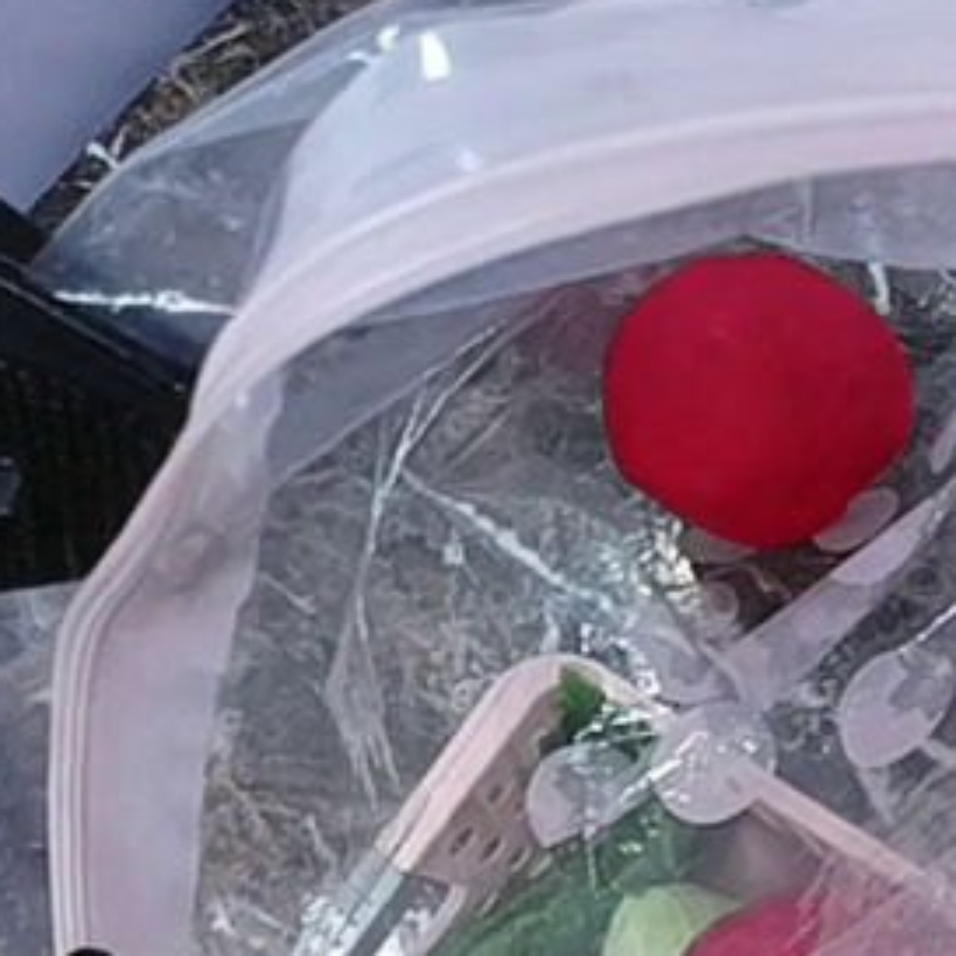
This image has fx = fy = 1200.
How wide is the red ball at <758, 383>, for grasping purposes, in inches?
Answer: 2.9 inches
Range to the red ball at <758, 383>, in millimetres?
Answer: 292 millimetres
